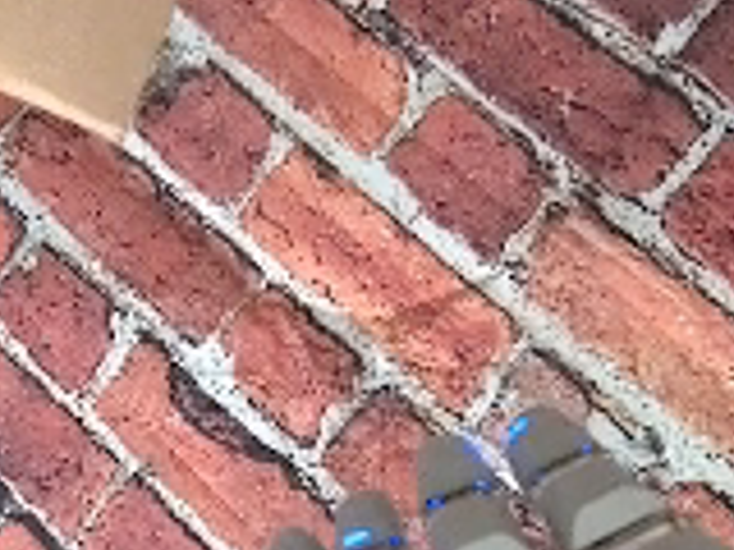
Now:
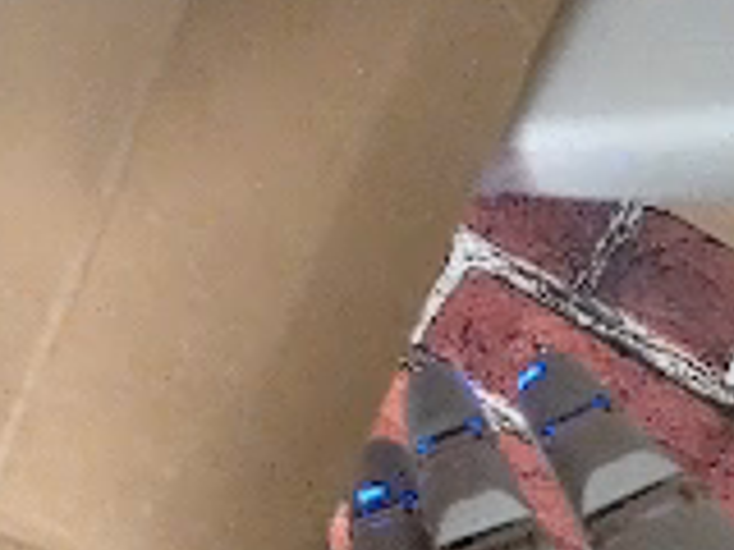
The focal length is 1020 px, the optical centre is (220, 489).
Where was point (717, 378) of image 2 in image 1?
[645, 48]
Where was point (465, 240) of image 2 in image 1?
out of view
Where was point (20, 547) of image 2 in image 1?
out of view
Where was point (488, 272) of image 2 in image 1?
out of view
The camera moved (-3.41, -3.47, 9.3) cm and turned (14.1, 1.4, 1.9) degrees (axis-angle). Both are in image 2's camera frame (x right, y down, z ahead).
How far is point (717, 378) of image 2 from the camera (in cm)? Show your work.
In image 1: (645, 48)
Lens distortion: small, but non-square pixels can throw off triangulation
Depth: about 50.2 cm
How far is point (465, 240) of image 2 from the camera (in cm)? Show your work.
In image 1: out of view, so can't triangulate
Depth: about 55.4 cm
